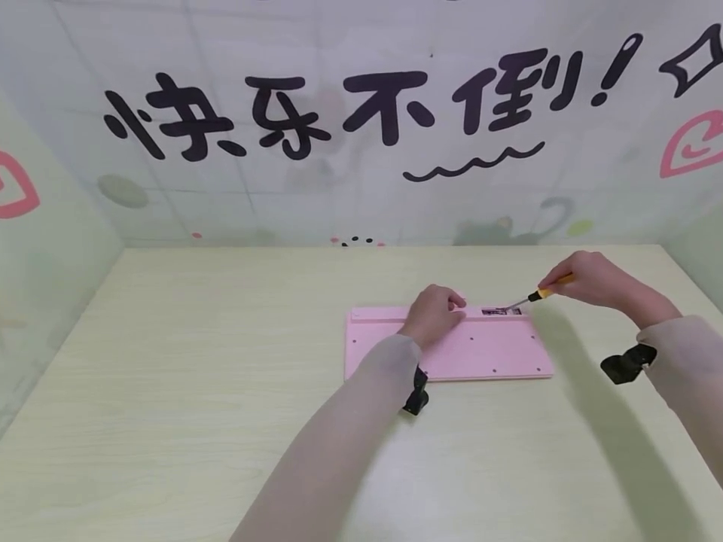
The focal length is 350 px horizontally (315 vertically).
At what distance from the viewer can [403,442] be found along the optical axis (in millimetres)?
407

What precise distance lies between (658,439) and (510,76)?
1.657ft

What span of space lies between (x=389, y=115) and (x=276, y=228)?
279 mm

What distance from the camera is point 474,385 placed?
1.480ft

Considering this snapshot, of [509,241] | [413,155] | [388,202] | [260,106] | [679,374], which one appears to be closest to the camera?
[679,374]

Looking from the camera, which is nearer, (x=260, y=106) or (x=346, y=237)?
(x=260, y=106)

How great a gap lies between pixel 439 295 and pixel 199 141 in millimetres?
372

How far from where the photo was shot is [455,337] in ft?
1.587

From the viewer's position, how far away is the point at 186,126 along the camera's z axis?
17.25 inches

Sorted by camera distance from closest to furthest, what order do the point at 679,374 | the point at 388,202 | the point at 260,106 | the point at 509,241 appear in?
the point at 679,374 → the point at 260,106 → the point at 388,202 → the point at 509,241

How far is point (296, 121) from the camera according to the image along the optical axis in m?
0.429

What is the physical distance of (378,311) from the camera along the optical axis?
20.02 inches

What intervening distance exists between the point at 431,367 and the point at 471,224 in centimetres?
28.2

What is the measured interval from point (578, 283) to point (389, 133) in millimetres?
301

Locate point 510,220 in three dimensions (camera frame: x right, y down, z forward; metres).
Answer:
(0.256, -0.096, 0.580)

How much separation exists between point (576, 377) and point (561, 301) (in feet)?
0.414

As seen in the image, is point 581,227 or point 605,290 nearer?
point 605,290

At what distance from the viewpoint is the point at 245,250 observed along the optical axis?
64.0 centimetres

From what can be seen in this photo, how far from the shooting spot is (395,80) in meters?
0.385

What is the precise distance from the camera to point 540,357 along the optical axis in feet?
1.520

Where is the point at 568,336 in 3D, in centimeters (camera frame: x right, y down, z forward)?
(29.7, 10.4, 48.1)

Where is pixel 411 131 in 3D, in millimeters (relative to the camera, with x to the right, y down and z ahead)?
(64, -195, 437)

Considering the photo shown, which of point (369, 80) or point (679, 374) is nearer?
point (679, 374)
